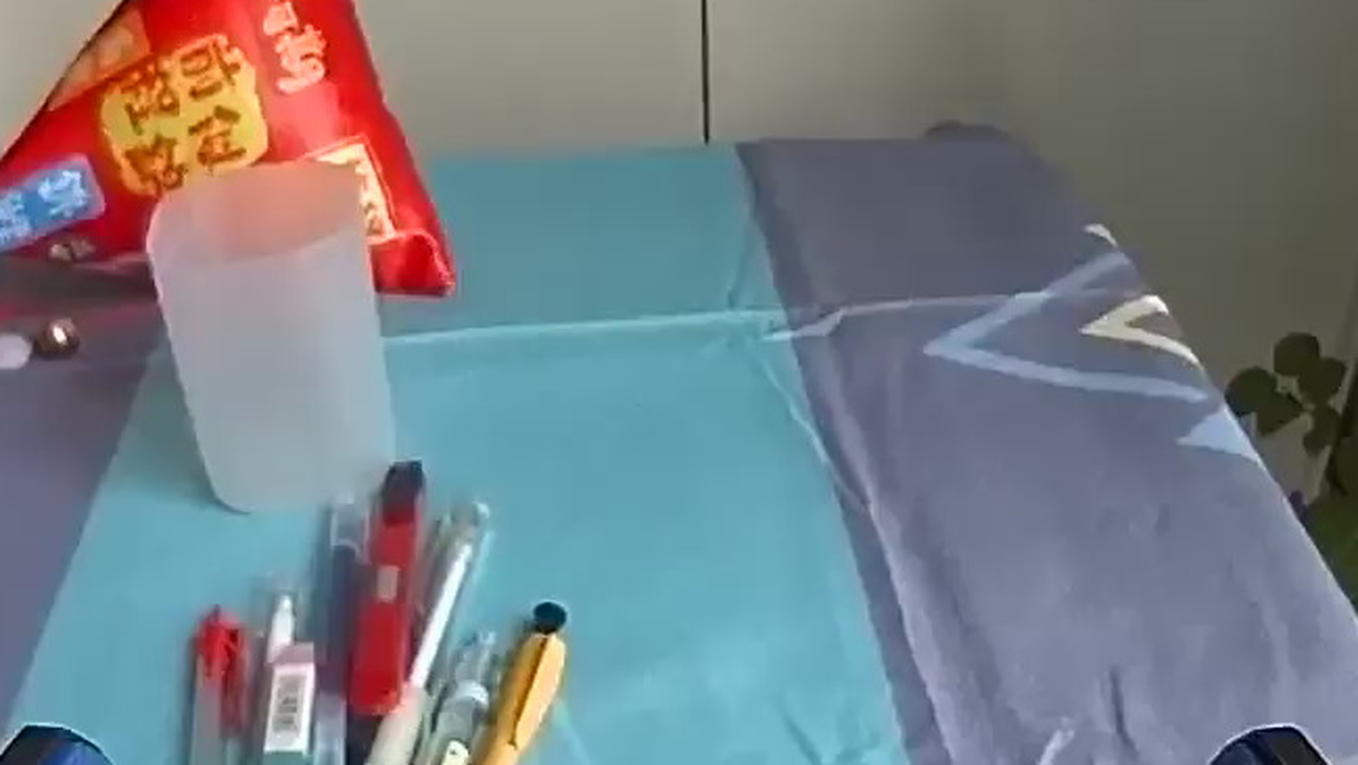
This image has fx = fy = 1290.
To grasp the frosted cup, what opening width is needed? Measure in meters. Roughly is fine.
0.07m
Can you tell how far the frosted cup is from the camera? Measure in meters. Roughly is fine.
0.39m
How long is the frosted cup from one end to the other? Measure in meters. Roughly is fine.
0.11m
